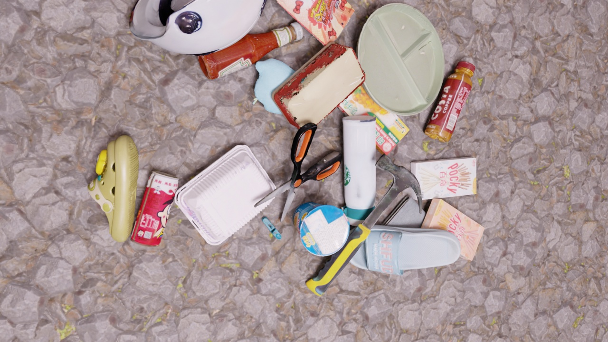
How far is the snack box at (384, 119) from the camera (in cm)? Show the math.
Opposite edges: (351, 94), (397, 143)
Real span across the line of sight: about 14.3 cm
Apparent span = sqrt((397 - 351)^2 + (143 - 94)^2) = 67 px
Focal length: about 440 px
Depth = focal length * real span / apparent span = 440 * 14.3 / 67 = 93.9 cm
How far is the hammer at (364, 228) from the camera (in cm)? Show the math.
Opposite edges: (397, 164), (321, 295)
Real span across the line of sight: about 30.3 cm
Apparent span = sqrt((397 - 321)^2 + (295 - 164)^2) = 151 px
Depth = focal length * real span / apparent span = 440 * 30.3 / 151 = 88.3 cm
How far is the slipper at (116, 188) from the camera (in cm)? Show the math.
Opposite edges: (124, 135), (115, 240)
Real span across the line of sight: about 18.6 cm
Apparent span = sqrt((124 - 115)^2 + (240 - 135)^2) = 105 px
Depth = focal length * real span / apparent span = 440 * 18.6 / 105 = 77.9 cm
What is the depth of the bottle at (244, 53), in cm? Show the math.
Opposite edges: (202, 71), (301, 26)
Real span across the line of sight: about 20.5 cm
Apparent span = sqrt((301 - 202)^2 + (71 - 26)^2) = 109 px
Depth = focal length * real span / apparent span = 440 * 20.5 / 109 = 82.8 cm
